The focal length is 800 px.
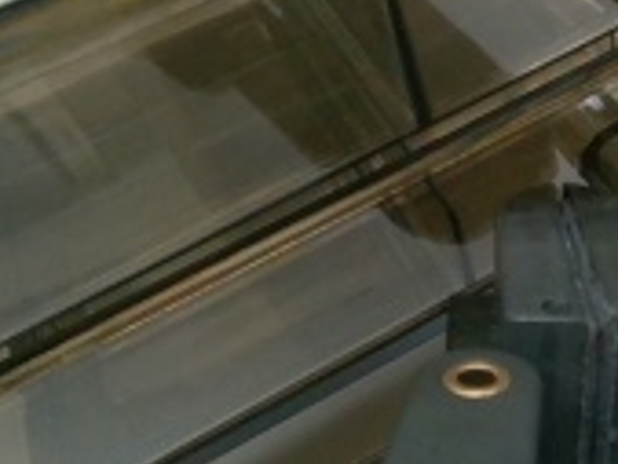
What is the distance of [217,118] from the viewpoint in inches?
3.06

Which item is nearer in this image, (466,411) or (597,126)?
(466,411)

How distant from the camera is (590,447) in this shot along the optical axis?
0.252 feet

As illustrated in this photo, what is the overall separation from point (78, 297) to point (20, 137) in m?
0.021

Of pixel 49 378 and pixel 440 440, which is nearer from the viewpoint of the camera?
pixel 440 440

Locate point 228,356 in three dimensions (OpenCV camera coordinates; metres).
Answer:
(-0.009, 0.015, 0.103)

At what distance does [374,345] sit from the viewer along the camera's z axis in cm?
10.8

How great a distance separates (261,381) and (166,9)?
0.056 m

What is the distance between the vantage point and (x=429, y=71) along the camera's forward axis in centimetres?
8.2

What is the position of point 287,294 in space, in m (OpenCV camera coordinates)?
(-0.002, 0.008, 0.099)

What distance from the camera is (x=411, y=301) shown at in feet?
0.304

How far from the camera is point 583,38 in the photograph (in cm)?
8.6

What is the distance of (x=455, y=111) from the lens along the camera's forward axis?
0.088m

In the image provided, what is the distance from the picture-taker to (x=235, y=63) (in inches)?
2.93

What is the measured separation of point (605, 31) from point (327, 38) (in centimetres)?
3.4

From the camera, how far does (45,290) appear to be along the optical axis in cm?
8.5

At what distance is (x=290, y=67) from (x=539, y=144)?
3.7cm

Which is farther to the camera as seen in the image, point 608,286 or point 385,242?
point 385,242

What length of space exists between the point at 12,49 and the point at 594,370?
58 millimetres

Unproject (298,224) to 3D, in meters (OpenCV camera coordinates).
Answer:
(-0.001, -0.001, 0.091)
